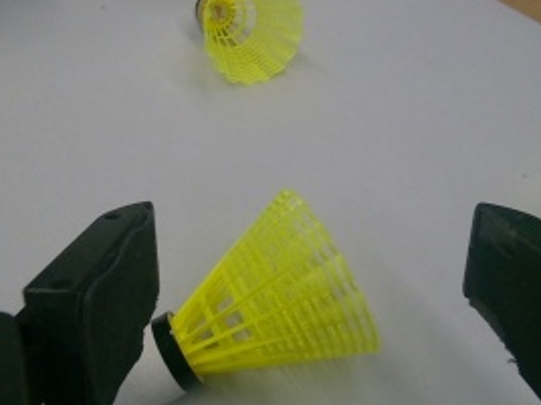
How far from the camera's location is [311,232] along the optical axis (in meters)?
0.136

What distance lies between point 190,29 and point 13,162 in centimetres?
15.3

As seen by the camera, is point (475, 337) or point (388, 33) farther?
point (388, 33)

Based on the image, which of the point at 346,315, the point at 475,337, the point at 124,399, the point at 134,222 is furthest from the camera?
the point at 475,337

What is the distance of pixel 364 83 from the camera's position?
28.0 centimetres

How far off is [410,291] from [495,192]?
8.3 cm

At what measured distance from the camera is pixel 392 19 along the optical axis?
33.7 centimetres

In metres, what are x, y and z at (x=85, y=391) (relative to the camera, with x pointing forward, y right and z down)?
(0.068, -0.028, 0.029)

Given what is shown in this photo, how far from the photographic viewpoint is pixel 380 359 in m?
0.168

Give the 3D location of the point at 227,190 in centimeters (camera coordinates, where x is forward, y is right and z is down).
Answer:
(21.5, -2.1, -0.6)

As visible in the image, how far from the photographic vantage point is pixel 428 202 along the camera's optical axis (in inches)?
8.65

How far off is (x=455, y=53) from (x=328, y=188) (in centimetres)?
17.1

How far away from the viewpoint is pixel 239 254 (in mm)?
145

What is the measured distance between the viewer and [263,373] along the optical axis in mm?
161

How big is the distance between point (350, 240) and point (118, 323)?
0.140m

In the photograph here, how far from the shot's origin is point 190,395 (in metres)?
0.154

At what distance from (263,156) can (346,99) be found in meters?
0.072

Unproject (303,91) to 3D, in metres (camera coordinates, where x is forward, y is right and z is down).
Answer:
(0.270, 0.021, -0.069)

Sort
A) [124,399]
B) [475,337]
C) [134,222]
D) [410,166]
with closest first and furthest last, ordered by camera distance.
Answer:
1. [134,222]
2. [124,399]
3. [475,337]
4. [410,166]

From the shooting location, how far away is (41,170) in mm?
214

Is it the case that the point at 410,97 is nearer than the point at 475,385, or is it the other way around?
the point at 475,385

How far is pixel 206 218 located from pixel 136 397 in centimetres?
8.1

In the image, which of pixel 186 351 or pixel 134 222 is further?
pixel 186 351
